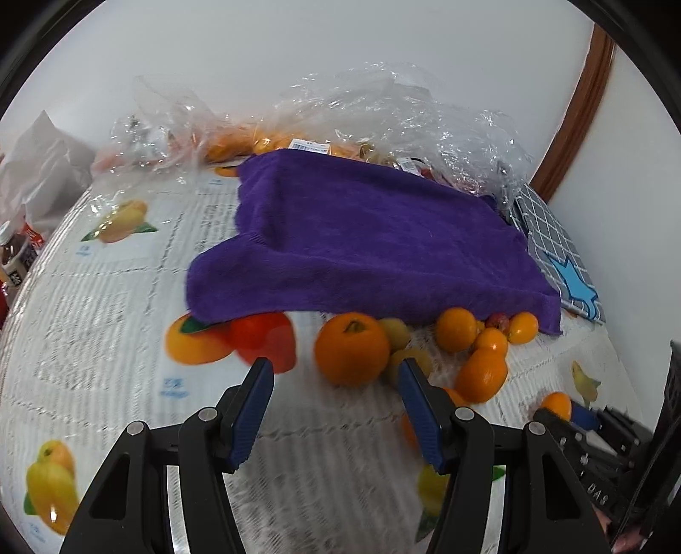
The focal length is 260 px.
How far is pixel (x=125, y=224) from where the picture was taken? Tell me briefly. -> The depth is 18.6 centimetres.
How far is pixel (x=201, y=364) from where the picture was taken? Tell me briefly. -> The depth is 13.4 centimetres.
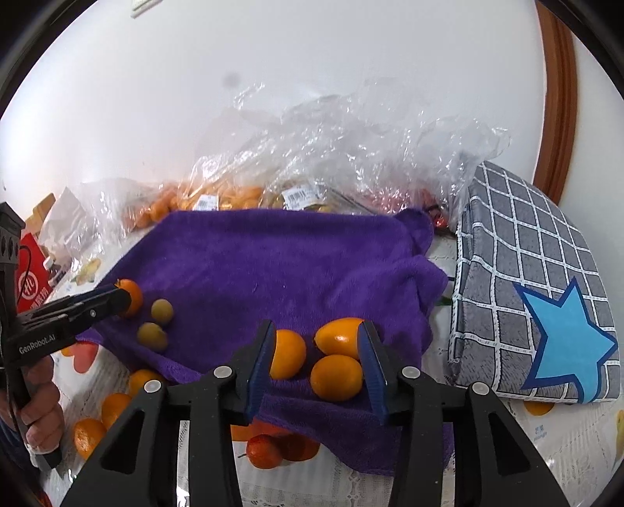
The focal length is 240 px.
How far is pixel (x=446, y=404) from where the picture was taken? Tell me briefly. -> The depth is 6.3 centimetres.
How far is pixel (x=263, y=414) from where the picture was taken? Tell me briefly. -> The depth is 11.8 centimetres.
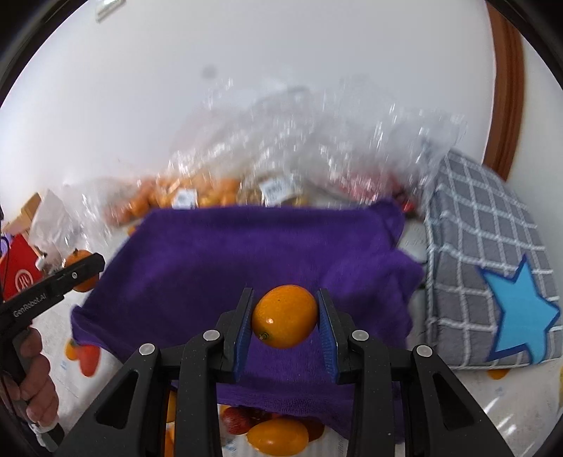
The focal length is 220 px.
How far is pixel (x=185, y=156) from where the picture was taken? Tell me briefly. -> The depth is 35.2 centimetres.
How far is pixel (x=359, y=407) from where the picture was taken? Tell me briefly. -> The depth is 4.3 centimetres.
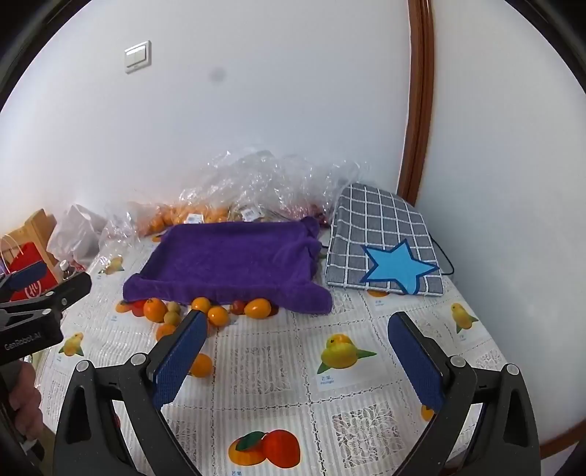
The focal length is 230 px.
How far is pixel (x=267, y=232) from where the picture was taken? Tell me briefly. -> The depth is 52.6 centimetres.
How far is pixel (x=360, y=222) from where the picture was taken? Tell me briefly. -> The depth is 51.4 centimetres.
